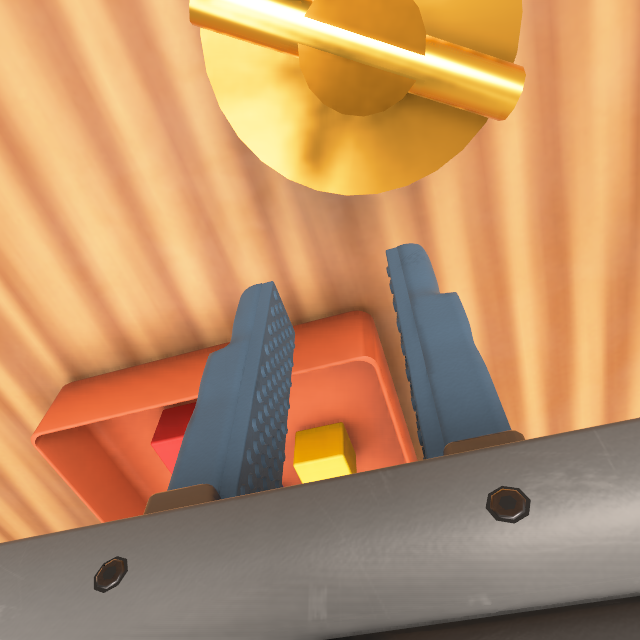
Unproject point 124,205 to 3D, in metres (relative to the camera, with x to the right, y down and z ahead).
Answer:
(-0.107, -0.063, 0.290)

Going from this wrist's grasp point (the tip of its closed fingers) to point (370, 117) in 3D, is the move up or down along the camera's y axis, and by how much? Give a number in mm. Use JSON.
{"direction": "up", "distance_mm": 57}

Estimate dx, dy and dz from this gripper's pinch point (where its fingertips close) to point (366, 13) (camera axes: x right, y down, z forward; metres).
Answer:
(0.007, -0.075, -0.011)

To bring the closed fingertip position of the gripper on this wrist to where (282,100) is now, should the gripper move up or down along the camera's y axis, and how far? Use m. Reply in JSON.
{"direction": "up", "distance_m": 0.062}

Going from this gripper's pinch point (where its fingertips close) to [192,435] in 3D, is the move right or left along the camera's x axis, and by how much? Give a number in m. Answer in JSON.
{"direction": "left", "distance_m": 0.031}

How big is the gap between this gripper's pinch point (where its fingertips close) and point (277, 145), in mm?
58

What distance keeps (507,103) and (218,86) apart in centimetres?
8.8

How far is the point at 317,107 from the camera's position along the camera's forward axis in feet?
0.548

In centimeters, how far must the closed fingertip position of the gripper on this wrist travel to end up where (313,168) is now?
5.2

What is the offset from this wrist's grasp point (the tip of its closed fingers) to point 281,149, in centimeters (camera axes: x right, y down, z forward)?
(-1.8, -4.9, 2.3)

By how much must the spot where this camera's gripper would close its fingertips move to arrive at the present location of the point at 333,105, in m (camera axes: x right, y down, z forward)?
(-0.001, -0.056, 0.002)

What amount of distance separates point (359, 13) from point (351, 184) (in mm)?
54

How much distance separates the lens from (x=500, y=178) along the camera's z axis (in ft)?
0.911

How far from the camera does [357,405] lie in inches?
14.36

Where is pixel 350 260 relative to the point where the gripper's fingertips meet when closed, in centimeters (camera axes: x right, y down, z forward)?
(1.2, -2.7, 15.2)

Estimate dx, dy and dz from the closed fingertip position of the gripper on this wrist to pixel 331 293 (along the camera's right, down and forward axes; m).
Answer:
(0.002, -0.008, 0.165)

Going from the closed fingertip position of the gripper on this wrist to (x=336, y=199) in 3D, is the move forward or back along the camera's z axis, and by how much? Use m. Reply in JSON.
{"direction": "forward", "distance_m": 0.131}

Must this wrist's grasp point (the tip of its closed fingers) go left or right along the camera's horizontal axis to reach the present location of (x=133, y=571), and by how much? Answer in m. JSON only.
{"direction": "left", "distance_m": 0.029}

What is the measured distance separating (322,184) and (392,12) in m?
0.058

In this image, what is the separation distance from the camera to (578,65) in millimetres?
247
